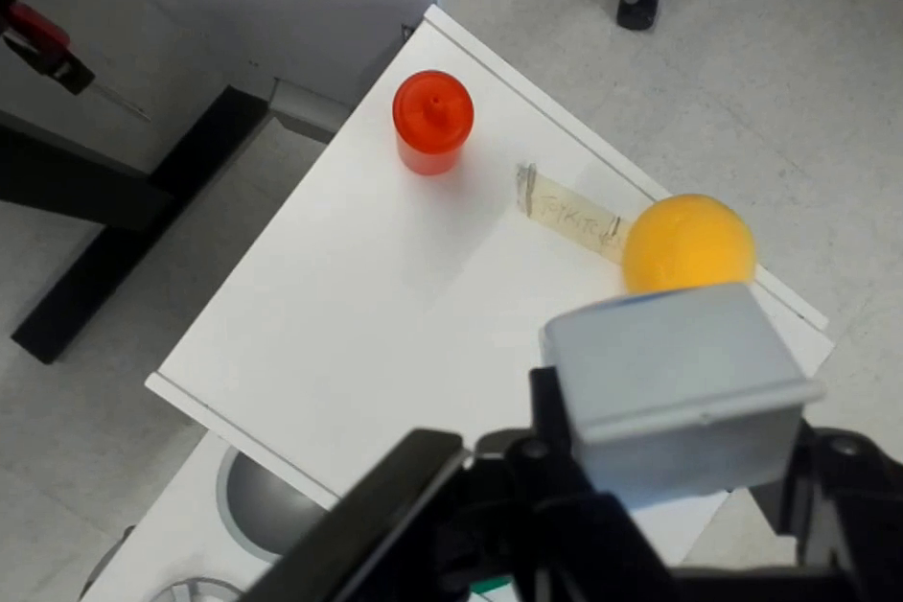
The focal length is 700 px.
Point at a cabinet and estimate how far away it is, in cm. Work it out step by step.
Pixel: (328, 329)
Edge pixels: (279, 476), (560, 107)
Span in the image = √((560 − 279)² + (476 − 107)²) = 464 px
True span ≈ 25.3 cm
Distance = focal length × true span / span in the image = 700 × 25.3 / 464 = 38.2 cm
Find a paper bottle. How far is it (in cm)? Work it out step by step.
Pixel: (673, 377)
Edge pixels: (568, 418), (800, 366)
Span in the image = √((800 − 568)² + (418 − 366)²) = 238 px
True span ≈ 4.7 cm
Distance = focal length × true span / span in the image = 700 × 4.7 / 238 = 13.8 cm
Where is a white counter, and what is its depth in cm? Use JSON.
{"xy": [176, 540], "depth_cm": 74.6}
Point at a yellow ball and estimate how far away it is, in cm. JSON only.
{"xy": [688, 238], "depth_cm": 34.3}
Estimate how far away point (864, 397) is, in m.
1.274
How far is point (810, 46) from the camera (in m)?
1.255
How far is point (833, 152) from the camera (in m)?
1.270
